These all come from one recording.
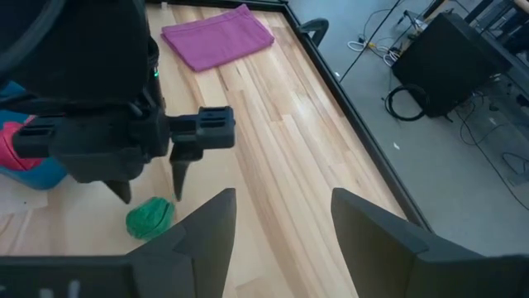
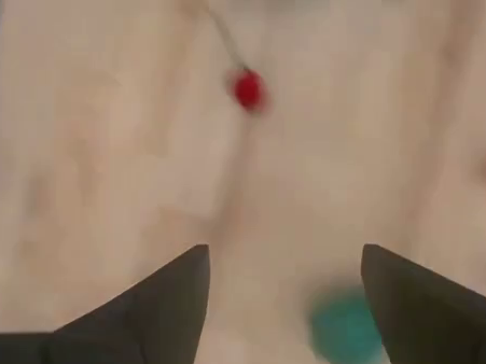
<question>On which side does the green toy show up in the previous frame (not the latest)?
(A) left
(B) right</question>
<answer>A</answer>
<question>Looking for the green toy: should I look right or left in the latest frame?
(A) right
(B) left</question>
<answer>A</answer>
